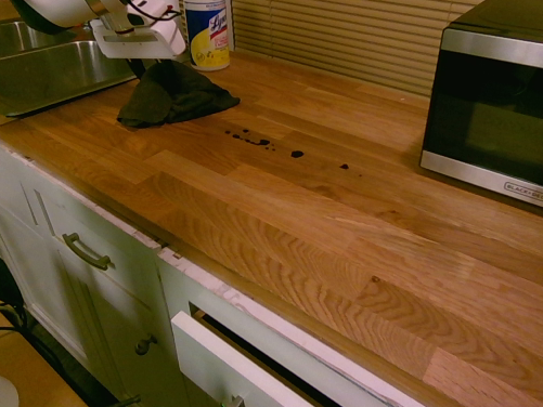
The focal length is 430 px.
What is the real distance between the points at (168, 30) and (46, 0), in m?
0.20
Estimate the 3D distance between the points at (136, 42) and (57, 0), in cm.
18.9
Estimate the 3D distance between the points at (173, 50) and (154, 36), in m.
0.04
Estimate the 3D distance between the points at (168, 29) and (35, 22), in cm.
21.5
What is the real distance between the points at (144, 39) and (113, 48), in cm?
9.7
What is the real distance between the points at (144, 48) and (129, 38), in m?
0.04
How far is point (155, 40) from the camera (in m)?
0.81
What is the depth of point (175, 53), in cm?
80.9
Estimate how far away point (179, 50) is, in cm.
81.6
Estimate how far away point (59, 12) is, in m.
0.66
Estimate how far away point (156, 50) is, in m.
0.82
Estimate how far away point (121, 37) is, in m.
0.84
